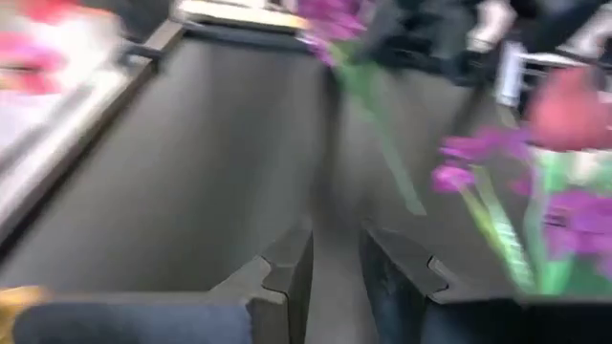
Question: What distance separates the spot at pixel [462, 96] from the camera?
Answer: 64.3 centimetres

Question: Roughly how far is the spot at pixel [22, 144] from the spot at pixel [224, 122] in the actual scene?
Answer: 30.7 centimetres

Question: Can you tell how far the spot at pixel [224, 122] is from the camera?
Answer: 53.5 centimetres

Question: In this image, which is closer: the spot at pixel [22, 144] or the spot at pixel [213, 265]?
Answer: the spot at pixel [213, 265]

